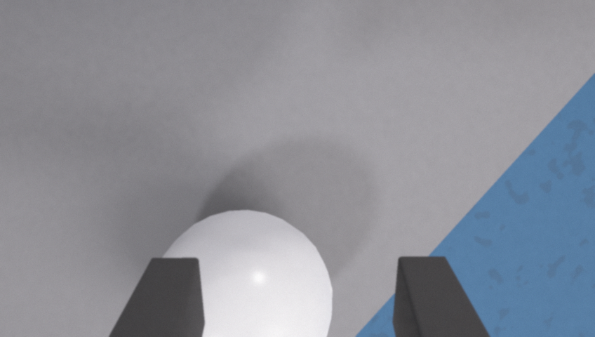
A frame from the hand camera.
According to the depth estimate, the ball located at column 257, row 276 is 6in from the camera.
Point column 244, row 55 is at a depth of 7in.
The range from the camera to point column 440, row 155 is 8in.
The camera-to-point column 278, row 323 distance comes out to 6in.
